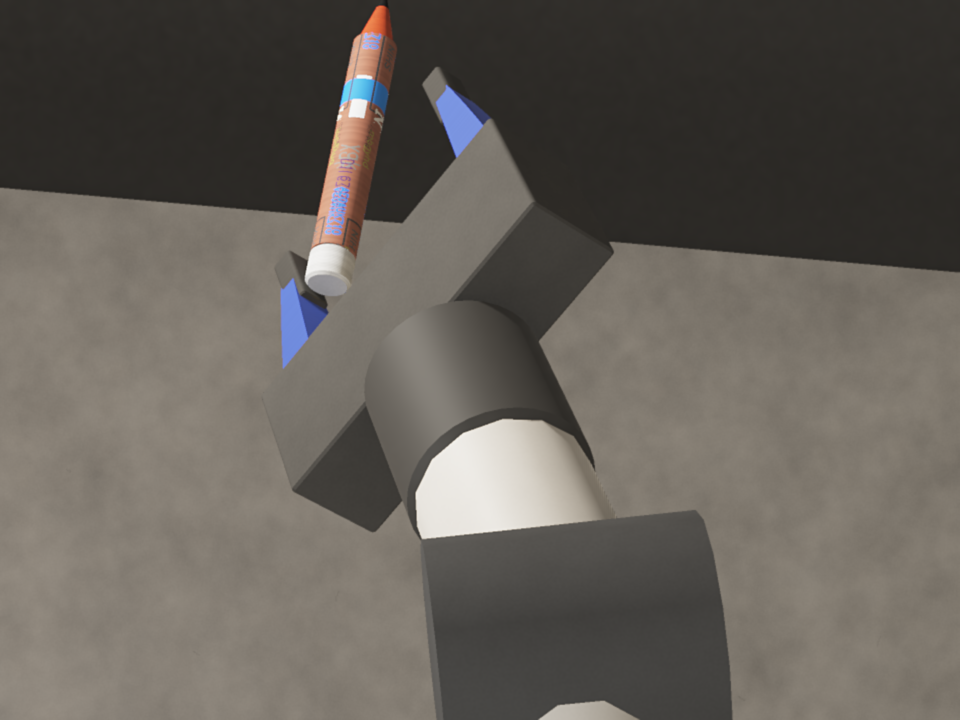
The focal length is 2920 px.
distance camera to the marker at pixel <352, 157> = 1.0 m
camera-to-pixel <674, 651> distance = 0.7 m
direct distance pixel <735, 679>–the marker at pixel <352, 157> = 1.1 m
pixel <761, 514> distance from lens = 2.0 m
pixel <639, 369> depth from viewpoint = 2.0 m
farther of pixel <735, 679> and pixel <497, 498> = pixel <735, 679>
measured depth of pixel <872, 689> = 2.0 m
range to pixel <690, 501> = 2.0 m
